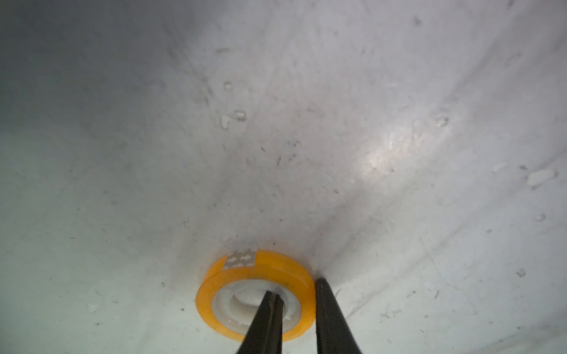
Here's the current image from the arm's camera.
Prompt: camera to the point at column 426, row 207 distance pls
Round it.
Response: 7cm from the camera.

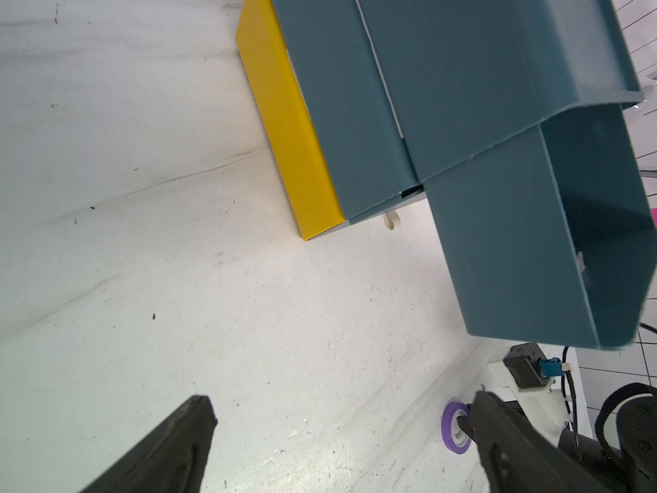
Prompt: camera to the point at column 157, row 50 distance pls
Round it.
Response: 24cm from the camera.

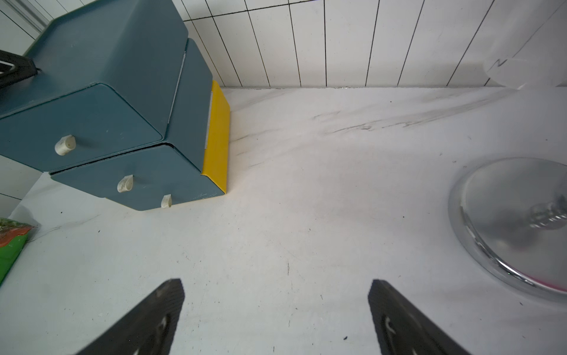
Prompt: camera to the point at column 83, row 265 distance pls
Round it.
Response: 37cm from the camera.

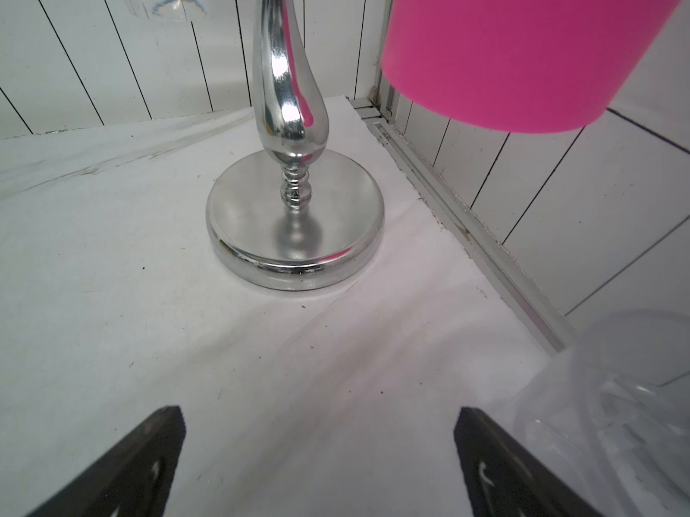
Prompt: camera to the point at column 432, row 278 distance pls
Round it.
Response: 22cm from the camera.

